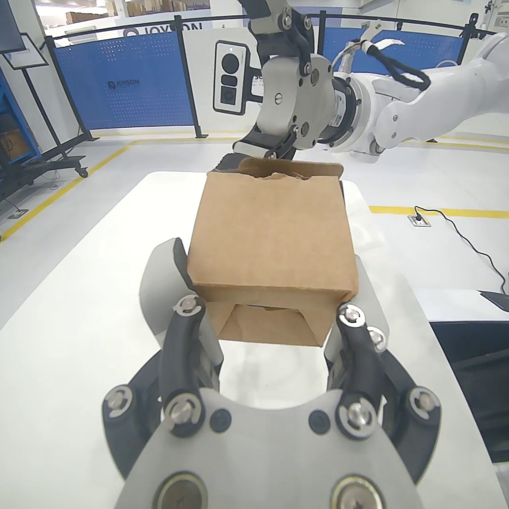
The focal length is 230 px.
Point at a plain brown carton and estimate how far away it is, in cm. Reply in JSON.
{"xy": [271, 265], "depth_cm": 10.3}
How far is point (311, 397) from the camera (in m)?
0.246
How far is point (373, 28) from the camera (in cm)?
20.7
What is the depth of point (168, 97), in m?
2.576
